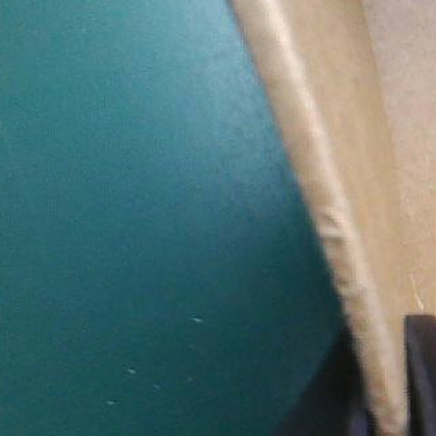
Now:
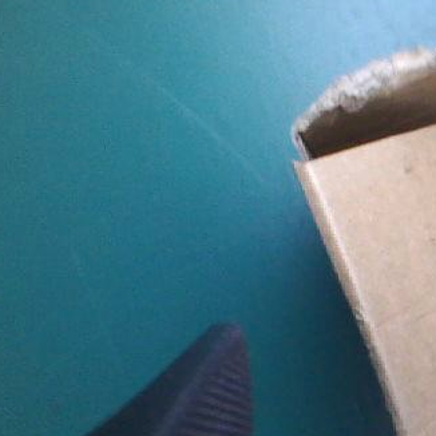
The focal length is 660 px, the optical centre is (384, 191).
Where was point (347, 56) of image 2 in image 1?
out of view
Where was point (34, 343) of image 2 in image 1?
out of view
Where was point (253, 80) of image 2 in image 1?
out of view
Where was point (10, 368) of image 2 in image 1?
out of view
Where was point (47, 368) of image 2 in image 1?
out of view
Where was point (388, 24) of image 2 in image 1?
out of view
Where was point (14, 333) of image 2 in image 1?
out of view
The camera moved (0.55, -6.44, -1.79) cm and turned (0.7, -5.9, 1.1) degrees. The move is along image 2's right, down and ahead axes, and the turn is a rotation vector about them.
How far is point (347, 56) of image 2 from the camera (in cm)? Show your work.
Same point in image 1: out of view, so can't triangulate
Estimated depth ≈ 27.7 cm
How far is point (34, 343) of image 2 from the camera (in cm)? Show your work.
Same point in image 1: out of view, so can't triangulate
Estimated depth ≈ 27.7 cm
